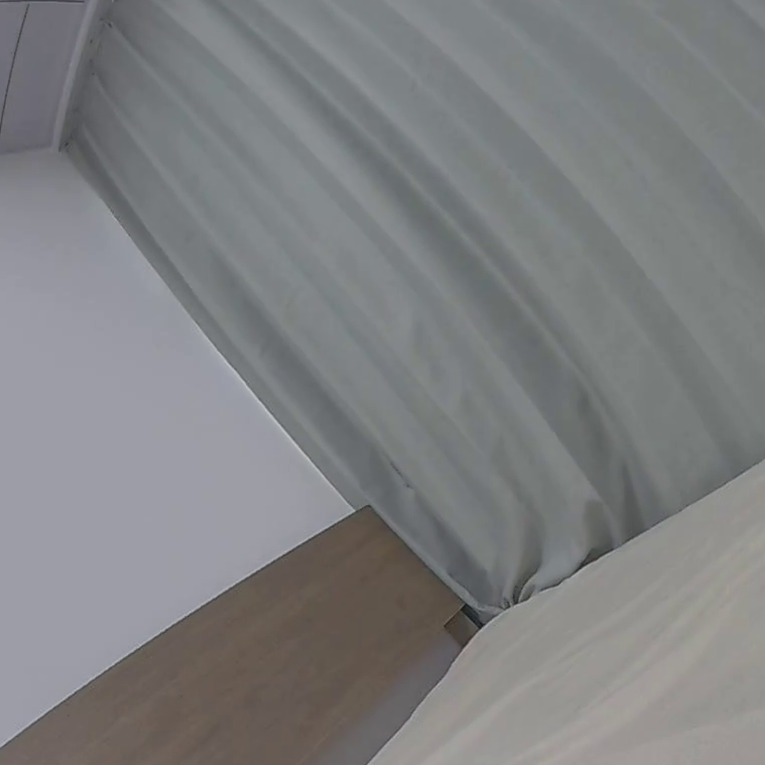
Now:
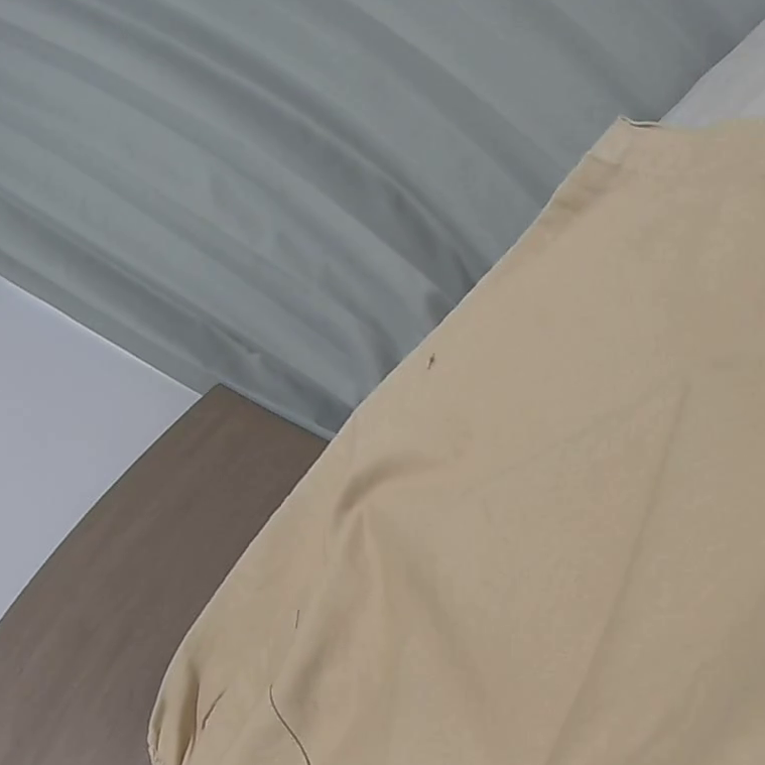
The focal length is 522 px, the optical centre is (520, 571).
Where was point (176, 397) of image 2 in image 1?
[330, 503]
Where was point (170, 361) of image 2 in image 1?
[332, 470]
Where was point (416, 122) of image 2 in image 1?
[620, 335]
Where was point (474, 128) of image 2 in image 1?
[674, 356]
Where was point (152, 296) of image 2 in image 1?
[332, 407]
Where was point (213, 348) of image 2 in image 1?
[374, 473]
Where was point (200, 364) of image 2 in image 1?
[357, 484]
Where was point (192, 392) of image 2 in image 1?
[345, 504]
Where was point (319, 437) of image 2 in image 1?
[448, 590]
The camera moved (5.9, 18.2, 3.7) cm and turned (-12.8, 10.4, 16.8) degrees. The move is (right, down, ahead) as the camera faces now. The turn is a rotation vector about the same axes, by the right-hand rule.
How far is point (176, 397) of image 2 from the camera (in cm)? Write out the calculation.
Match in image 1: (330, 503)
Lens distortion: too large to triangulate
Depth by eye ≈ 119.9 cm
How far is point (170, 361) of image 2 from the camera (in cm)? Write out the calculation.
Match in image 1: (332, 470)
Lens distortion: too large to triangulate
Depth by eye ≈ 116.3 cm
